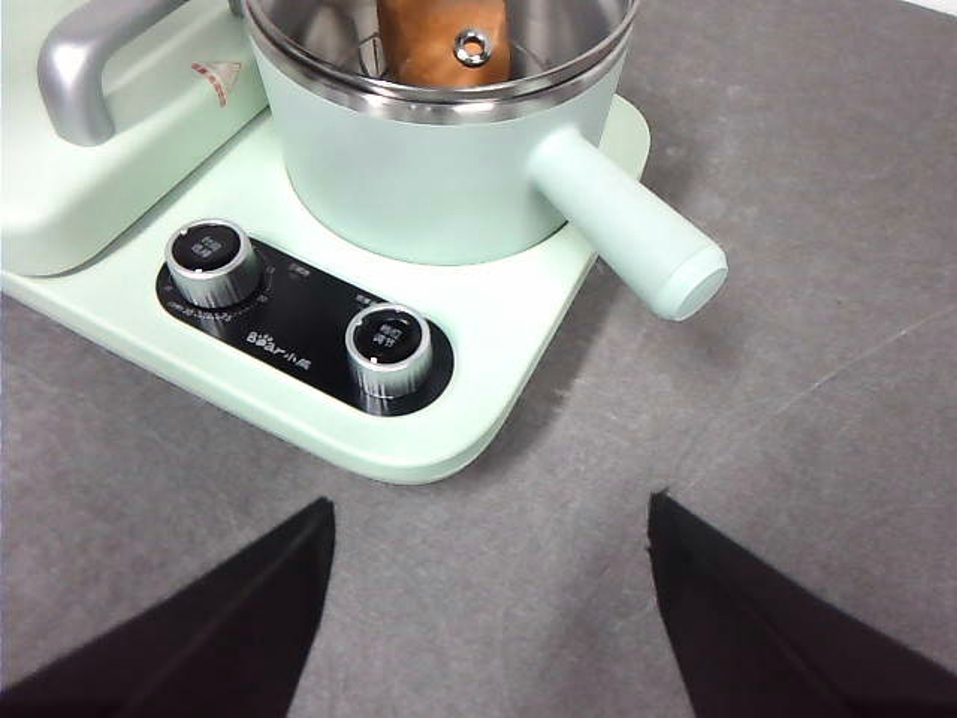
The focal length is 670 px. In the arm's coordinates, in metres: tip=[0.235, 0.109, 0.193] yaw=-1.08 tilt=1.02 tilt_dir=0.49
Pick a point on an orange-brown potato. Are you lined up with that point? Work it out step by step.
Orange-brown potato: at (435, 36)
Spot straight below the gripper: (485, 707)
Gap right in the picture: about -0.024 m
Gap up in the picture: about 0.220 m
Picture right, in the arm's axes = (cos(yaw), sin(yaw)) = (cos(-1.08), sin(-1.08)) = (0.471, -0.882)
Picture up, in the arm's axes = (-sin(yaw), cos(yaw)) = (0.882, 0.471)
Move = gap right * picture right + gap up * picture up = -0.024 * (0.471, -0.882) + 0.220 * (0.882, 0.471) = (0.183, 0.125) m
Target = tip + move = (0.235, 0.109) + (0.183, 0.125) = (0.418, 0.234) m
Distance to move = sqrt(0.183^2 + 0.125^2) = 0.222 m
Lined up (within 0.02 m)? 0.222 >= 0.02, so no
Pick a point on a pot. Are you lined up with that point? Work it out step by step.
Pot: at (435, 166)
Spot straight below the gripper: (485, 707)
Gap right in the picture: about -0.022 m
Gap up in the picture: about 0.164 m
Picture right, in the arm's axes = (cos(yaw), sin(yaw)) = (cos(-1.08), sin(-1.08)) = (0.471, -0.882)
Picture up, in the arm's axes = (-sin(yaw), cos(yaw)) = (0.882, 0.471)
Move = gap right * picture right + gap up * picture up = -0.022 * (0.471, -0.882) + 0.164 * (0.882, 0.471) = (0.134, 0.097) m
Target = tip + move = (0.235, 0.109) + (0.134, 0.097) = (0.369, 0.206) m
Distance to move = sqrt(0.134^2 + 0.097^2) = 0.165 m
Lined up (within 0.02 m)? 0.165 >= 0.02, so no
